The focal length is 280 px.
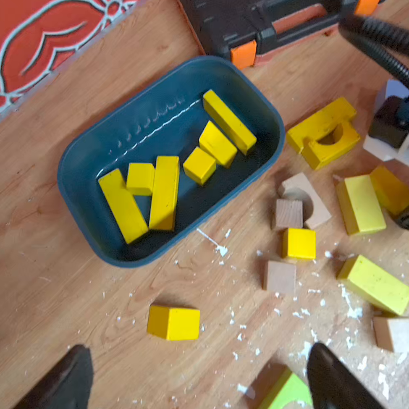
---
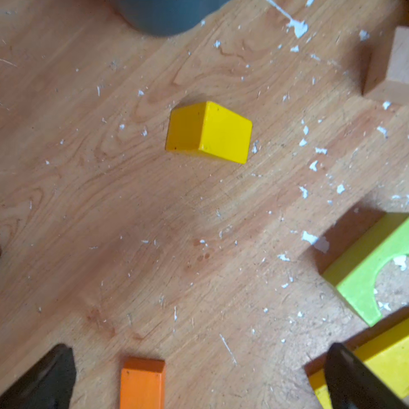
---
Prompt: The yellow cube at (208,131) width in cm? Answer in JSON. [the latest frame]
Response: {"result_cm": 3.1}

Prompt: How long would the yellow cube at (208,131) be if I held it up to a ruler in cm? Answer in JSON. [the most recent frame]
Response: {"result_cm": 5.8}

